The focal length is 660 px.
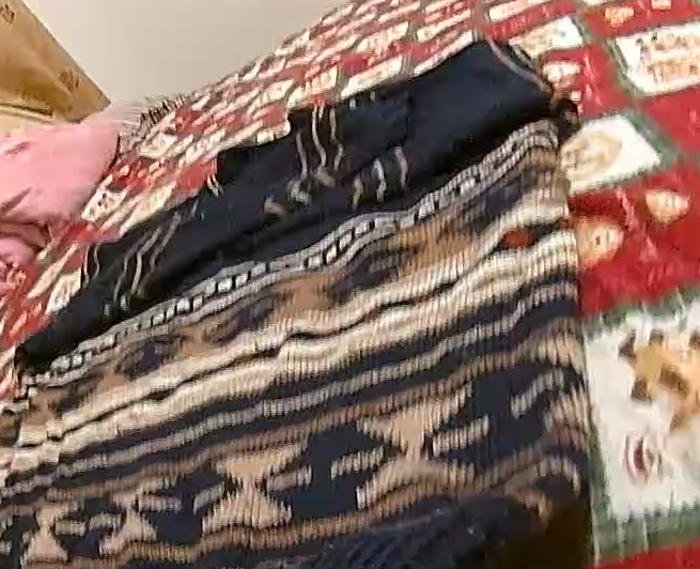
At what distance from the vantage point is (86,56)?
2.155 m

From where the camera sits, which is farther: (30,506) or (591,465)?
(30,506)

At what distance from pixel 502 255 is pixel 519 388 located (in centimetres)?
8.3

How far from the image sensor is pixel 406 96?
521 mm

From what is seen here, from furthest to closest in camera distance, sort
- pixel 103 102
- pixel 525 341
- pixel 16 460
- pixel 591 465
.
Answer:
1. pixel 103 102
2. pixel 16 460
3. pixel 525 341
4. pixel 591 465

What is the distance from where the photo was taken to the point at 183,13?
7.056 ft

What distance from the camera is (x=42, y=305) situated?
79.1 centimetres

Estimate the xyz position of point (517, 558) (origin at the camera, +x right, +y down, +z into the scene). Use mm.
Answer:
(50, 79, 176)

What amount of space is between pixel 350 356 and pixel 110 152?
1.321 metres

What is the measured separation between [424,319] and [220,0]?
2.179 meters

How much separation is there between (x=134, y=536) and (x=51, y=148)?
121.4 centimetres

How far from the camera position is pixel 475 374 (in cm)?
24.1

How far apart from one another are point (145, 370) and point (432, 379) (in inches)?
8.59

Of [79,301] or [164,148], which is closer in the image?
[79,301]

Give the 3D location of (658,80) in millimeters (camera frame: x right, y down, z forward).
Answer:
(200, -147, 391)

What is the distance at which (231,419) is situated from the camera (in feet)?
1.004

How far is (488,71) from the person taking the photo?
0.471 meters

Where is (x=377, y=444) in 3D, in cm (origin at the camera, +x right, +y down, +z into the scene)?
(1.0, 6.0, 24.0)

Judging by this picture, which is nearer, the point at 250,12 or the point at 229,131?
the point at 229,131

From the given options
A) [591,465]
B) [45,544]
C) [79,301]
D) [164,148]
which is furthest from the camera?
[164,148]

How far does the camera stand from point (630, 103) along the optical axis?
0.379 m

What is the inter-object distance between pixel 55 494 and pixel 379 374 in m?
0.212

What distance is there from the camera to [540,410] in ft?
0.674
